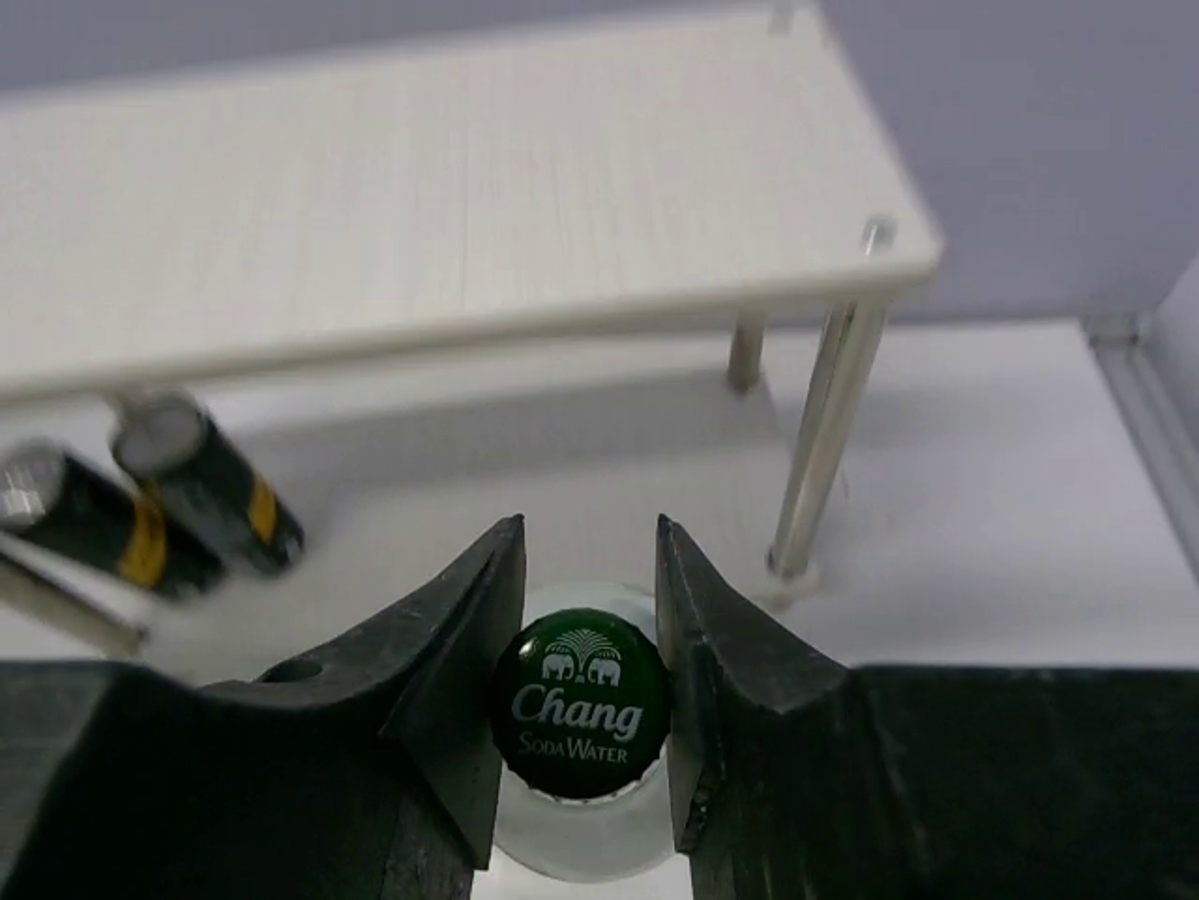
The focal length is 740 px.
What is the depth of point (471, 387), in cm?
65.3
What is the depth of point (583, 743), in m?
0.10
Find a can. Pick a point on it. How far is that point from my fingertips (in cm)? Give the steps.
Where the fingertips would meet: pixel (588, 537), depth ≈ 14.9 cm
Can: pixel (169, 441), depth ≈ 41.4 cm
Ahead = object depth − fingertip depth = 41.4 − 14.9 = 26.5 cm
Right of the fingertips ≈ -24.7 cm
Down from the fingertips ≈ -2.1 cm
Straight-line distance = √(ahead² + right² + down²) = √(26.5² + (-24.7)² + (-2.1)²) = 36.3 cm
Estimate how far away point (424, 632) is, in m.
0.09
